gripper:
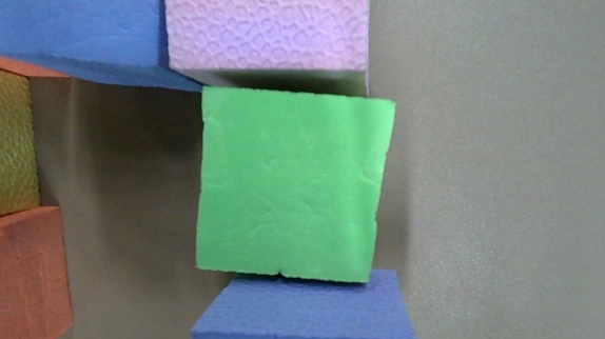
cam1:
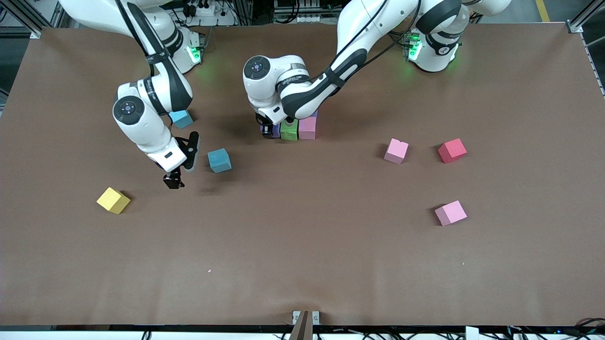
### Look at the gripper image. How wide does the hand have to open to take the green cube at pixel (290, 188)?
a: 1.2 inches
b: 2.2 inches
b

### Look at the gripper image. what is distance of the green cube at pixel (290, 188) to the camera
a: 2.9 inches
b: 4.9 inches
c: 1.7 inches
b

